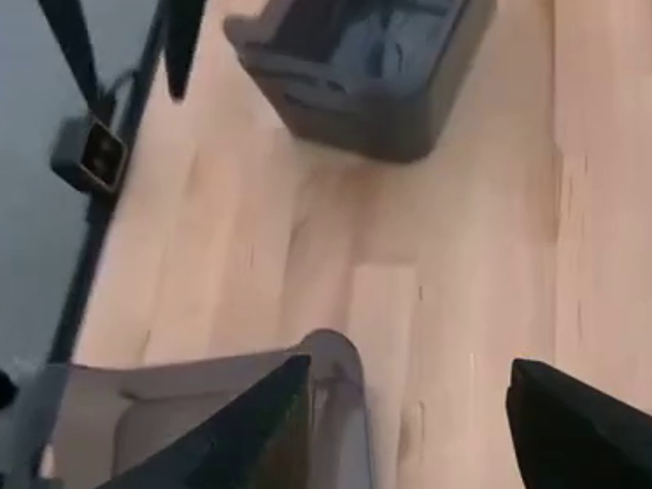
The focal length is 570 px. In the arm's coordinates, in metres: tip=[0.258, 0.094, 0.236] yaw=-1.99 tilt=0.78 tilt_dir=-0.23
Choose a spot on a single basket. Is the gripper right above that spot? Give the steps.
Single basket: pixel (342, 468)
Spot straight below the gripper: (459, 474)
Gap right in the picture ~ -0.071 m
Gap up in the picture ~ 0.004 m
Picture right, in the arm's axes = (cos(yaw), sin(yaw)) = (cos(-1.99), sin(-1.99)) = (-0.407, -0.913)
Picture up, in the arm's axes = (-sin(yaw), cos(yaw)) = (0.913, -0.407)
Move = gap right * picture right + gap up * picture up = -0.071 * (-0.407, -0.913) + 0.004 * (0.913, -0.407) = (0.033, 0.063) m
New position = tip + move = (0.258, 0.094) + (0.033, 0.063) = (0.291, 0.157) m
Distance to move = sqrt(0.033**2 + 0.063**2) = 0.071 m
Lined up (within 0.02 m)? 0.071 >= 0.02, so no
